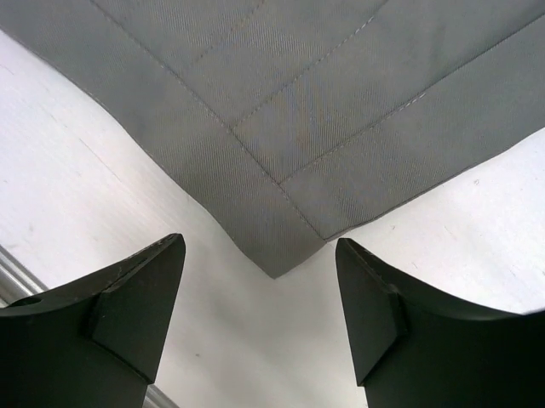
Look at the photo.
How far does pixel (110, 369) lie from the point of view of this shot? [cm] 8.5cm
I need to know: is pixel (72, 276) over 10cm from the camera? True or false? true
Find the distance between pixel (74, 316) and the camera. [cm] 6.9cm
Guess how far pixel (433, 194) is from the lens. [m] 0.179m
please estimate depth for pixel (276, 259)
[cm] 19.6cm
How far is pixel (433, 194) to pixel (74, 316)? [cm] 17.2cm
